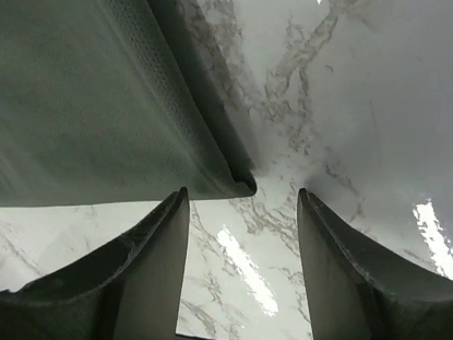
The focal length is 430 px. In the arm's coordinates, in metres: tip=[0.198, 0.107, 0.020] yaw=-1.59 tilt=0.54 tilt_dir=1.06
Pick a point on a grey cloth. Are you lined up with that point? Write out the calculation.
Grey cloth: at (45, 94)
Spot straight below the gripper: (249, 191)
Offset right in the picture ≈ -0.094 m
Offset up in the picture ≈ 0.016 m
Picture right, in the arm's axes = (cos(yaw), sin(yaw)) = (cos(-1.59), sin(-1.59)) = (-0.019, -1.000)
Picture up, in the arm's axes = (-sin(yaw), cos(yaw)) = (1.000, -0.019)
Move = offset right × picture right + offset up × picture up = -0.094 × (-0.019, -1.000) + 0.016 × (1.000, -0.019) = (0.018, 0.094) m
New position = tip + move = (0.198, 0.107) + (0.018, 0.094) = (0.216, 0.201) m
Distance to move = √(0.018² + 0.094²) = 0.096 m
Lined up (within 0.02 m)? 0.096 ≥ 0.02, so no
